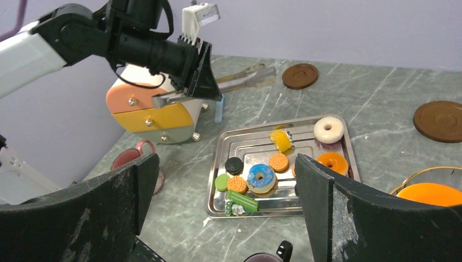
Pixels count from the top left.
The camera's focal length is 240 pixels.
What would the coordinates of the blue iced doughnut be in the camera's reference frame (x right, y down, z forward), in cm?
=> (6.4, 10.9, 55.9)
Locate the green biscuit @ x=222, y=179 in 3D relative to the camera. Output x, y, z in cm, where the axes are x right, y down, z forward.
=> (-3.4, 12.5, 59.6)
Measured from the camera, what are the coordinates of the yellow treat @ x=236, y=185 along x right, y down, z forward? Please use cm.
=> (0.3, 13.2, 56.5)
